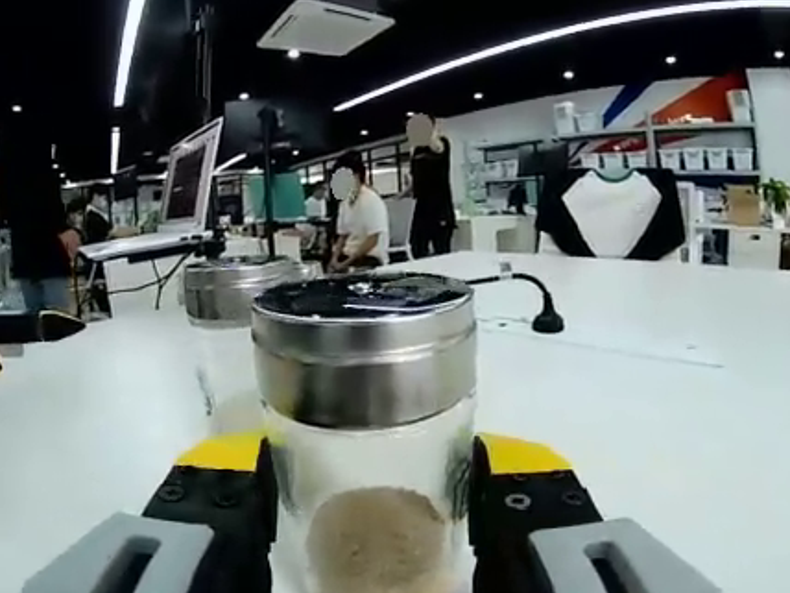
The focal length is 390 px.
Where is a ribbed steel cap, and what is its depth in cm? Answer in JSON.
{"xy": [370, 350], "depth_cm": 7.2}
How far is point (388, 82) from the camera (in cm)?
457.0
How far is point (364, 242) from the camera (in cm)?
250.4
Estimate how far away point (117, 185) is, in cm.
363.1
